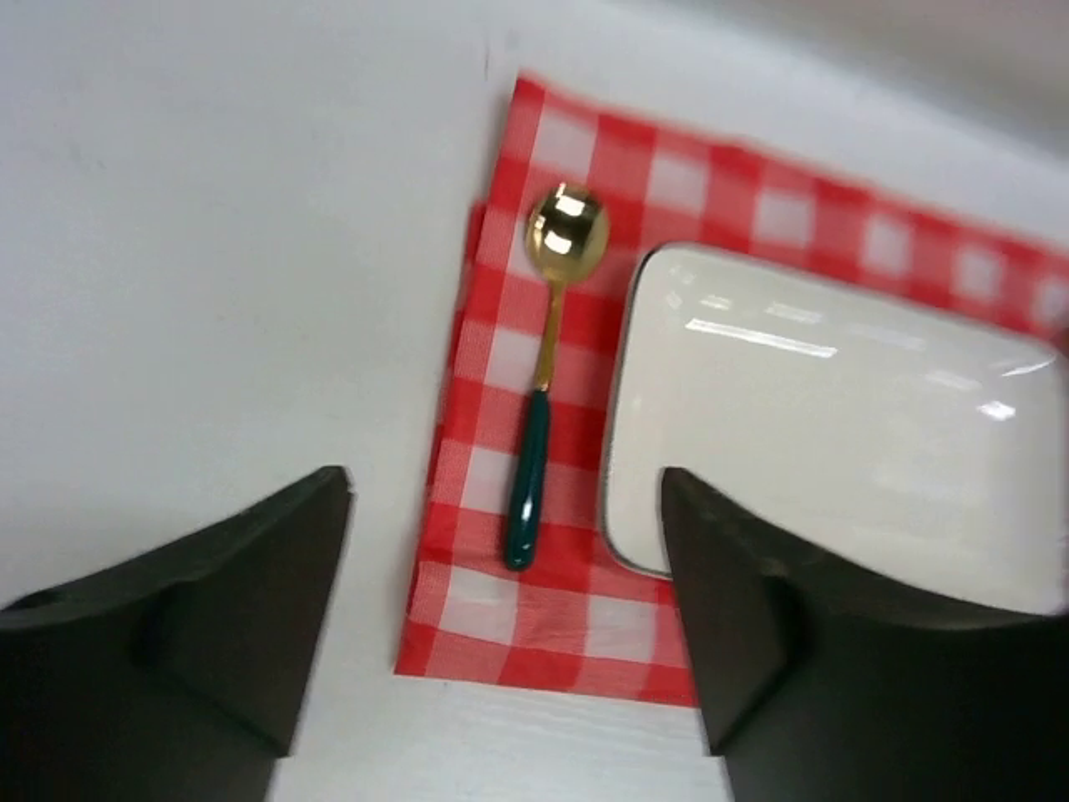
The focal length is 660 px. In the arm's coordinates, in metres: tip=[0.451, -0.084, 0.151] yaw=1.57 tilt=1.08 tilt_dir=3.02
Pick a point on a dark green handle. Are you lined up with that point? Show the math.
Dark green handle: pixel (525, 505)
Spot straight below the gripper: (458, 503)
Error right in the image ≈ 0.029 m
Error up in the image ≈ -0.001 m
Image right, in the arm's axes = (cos(yaw), sin(yaw)) = (cos(1.57), sin(1.57)) = (0.001, 1.000)
Image up, in the arm's axes = (-sin(yaw), cos(yaw)) = (-1.000, 0.001)
Move = error right × image right + error up × image up = 0.029 × (0.001, 1.000) + (-0.001) × (-1.000, 0.001) = (0.001, 0.029) m
New position = tip + move = (0.451, -0.084) + (0.001, 0.029) = (0.452, -0.055) m
Distance to move = √(0.001² + 0.029²) = 0.029 m
Lined up (within 0.02 m)? 0.029 ≥ 0.02, so no
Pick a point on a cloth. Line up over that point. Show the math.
Cloth: pixel (577, 625)
Spot straight below the gripper: (458, 503)
Error right in the image ≈ 0.052 m
Error up in the image ≈ -0.053 m
Image right, in the arm's axes = (cos(yaw), sin(yaw)) = (cos(1.57), sin(1.57)) = (0.001, 1.000)
Image up, in the arm's axes = (-sin(yaw), cos(yaw)) = (-1.000, 0.001)
Move = error right × image right + error up × image up = 0.052 × (0.001, 1.000) + (-0.053) × (-1.000, 0.001) = (0.053, 0.052) m
New position = tip + move = (0.451, -0.084) + (0.053, 0.052) = (0.504, -0.032) m
Distance to move = √(0.053² + 0.052²) = 0.074 m
Already lined up (within 0.02 m)? 0.074 ≥ 0.02, so no
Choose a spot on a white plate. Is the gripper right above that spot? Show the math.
White plate: pixel (892, 430)
Spot straight below the gripper: (458, 503)
Error right in the image ≈ 0.227 m
Error up in the image ≈ 0.037 m
Image right, in the arm's axes = (cos(yaw), sin(yaw)) = (cos(1.57), sin(1.57)) = (0.001, 1.000)
Image up, in the arm's axes = (-sin(yaw), cos(yaw)) = (-1.000, 0.001)
Move = error right × image right + error up × image up = 0.227 × (0.001, 1.000) + 0.037 × (-1.000, 0.001) = (-0.037, 0.227) m
New position = tip + move = (0.451, -0.084) + (-0.037, 0.227) = (0.414, 0.143) m
Distance to move = √((-0.037)² + 0.227²) = 0.230 m
Lined up (within 0.02 m)? 0.230 ≥ 0.02, so no
